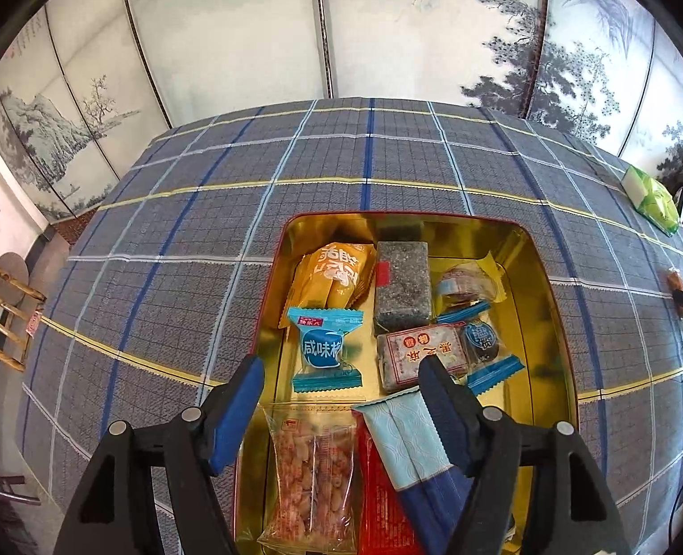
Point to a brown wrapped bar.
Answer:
(421, 355)

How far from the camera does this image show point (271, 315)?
0.511ft

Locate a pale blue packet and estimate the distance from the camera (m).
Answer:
[405,439], 0.117 m

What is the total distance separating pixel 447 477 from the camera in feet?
0.336

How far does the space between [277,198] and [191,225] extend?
0.100m

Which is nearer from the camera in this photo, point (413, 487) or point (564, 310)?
point (413, 487)

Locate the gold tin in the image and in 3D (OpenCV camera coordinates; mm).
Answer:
(548, 297), at (131, 11, 138)

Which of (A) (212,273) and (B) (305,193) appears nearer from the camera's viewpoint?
(A) (212,273)

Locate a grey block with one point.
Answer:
(403, 289)

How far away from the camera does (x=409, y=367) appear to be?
14.5cm

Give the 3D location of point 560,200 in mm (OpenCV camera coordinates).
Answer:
(277, -100, 255)

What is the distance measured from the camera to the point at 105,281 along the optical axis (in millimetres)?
234

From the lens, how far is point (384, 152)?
30.9cm

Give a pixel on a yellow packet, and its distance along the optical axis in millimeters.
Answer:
(331,275), 164 millimeters

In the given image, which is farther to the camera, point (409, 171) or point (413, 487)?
point (409, 171)

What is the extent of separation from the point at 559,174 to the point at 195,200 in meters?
0.501

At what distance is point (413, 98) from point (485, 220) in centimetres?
55.5

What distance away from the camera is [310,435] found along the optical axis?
128mm

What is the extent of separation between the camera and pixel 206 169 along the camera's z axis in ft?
1.083

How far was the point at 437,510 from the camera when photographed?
0.093 m

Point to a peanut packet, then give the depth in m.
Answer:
(314, 466), 0.119 m

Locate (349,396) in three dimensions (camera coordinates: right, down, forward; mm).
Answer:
(5, 74, 160)

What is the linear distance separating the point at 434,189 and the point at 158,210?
0.333m
